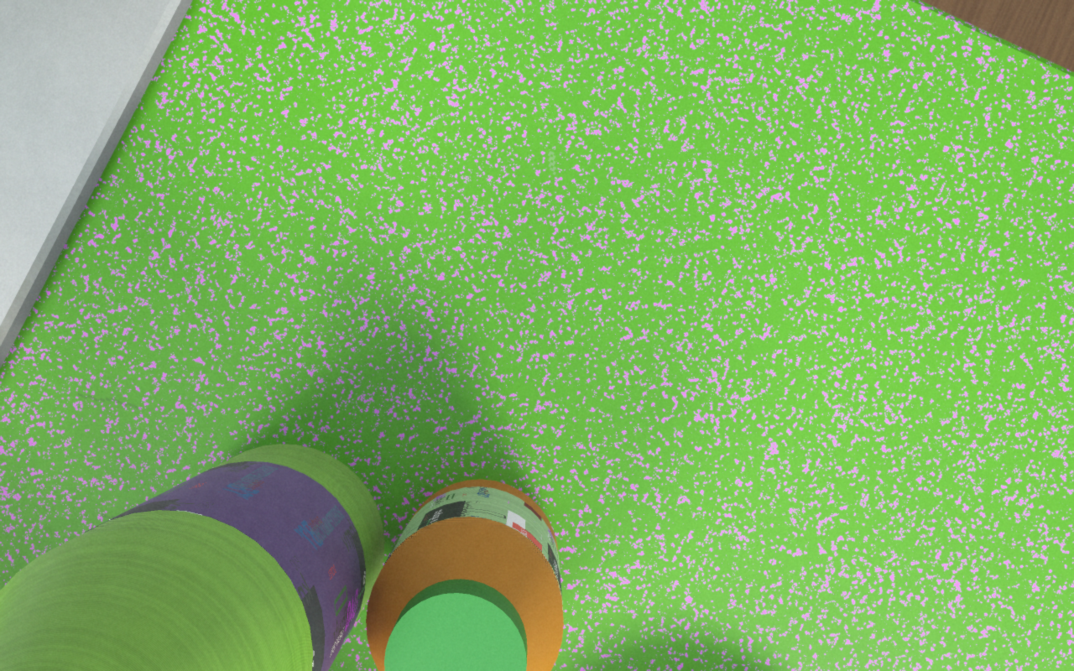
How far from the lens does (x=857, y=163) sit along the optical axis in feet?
1.17

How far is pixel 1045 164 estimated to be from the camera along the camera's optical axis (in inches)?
14.08

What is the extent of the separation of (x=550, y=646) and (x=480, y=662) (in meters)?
0.03

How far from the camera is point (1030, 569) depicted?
0.36m

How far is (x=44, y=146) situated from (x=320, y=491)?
5.15 inches

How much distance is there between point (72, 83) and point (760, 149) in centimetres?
19.9

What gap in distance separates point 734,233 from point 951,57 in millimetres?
82

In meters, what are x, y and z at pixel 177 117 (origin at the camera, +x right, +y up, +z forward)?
(-0.106, 0.064, 0.357)

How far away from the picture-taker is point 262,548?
0.802 feet

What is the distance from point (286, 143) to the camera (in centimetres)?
35.8

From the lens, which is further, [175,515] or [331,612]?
[331,612]

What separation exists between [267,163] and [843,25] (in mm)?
175

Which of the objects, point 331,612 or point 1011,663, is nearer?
point 331,612

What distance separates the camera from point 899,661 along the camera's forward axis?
1.187 feet

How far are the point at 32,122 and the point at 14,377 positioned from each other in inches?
2.97

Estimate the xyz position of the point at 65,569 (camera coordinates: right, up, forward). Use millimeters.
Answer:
(-82, -41, 212)

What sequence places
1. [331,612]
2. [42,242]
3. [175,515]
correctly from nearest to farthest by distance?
[175,515]
[331,612]
[42,242]

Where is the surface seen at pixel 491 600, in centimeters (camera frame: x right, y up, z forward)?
(-1.0, -5.6, 25.7)

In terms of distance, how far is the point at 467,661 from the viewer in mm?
255

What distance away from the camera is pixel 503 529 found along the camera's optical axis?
0.29 metres

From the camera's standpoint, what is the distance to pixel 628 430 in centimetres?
36.0

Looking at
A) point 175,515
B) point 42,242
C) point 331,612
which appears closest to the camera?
point 175,515
